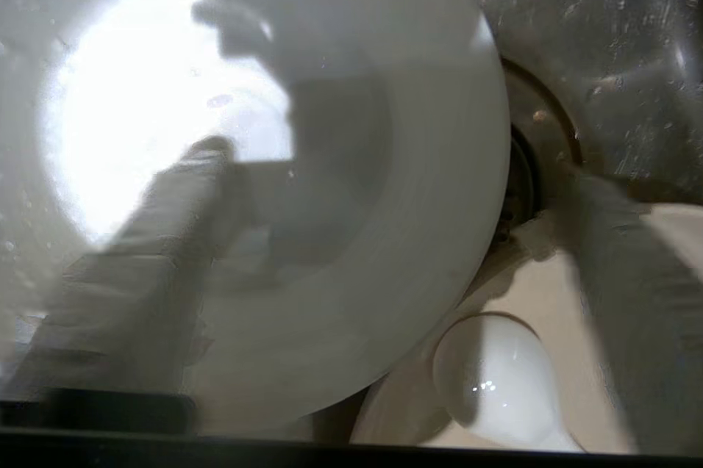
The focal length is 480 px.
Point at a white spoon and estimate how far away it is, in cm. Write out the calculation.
Location: (493, 373)
Opposite edges: (448, 412), (553, 374)
Span in the image = sqrt((553 - 448)^2 + (412 - 374)^2) = 112 px
Actual span ≈ 4.8 cm
Depth = focal length * actual span / span in the image = 480 * 4.8 / 112 = 20.6 cm
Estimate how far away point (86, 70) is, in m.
0.124
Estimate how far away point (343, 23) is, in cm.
13.2
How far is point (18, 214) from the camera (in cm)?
12.3
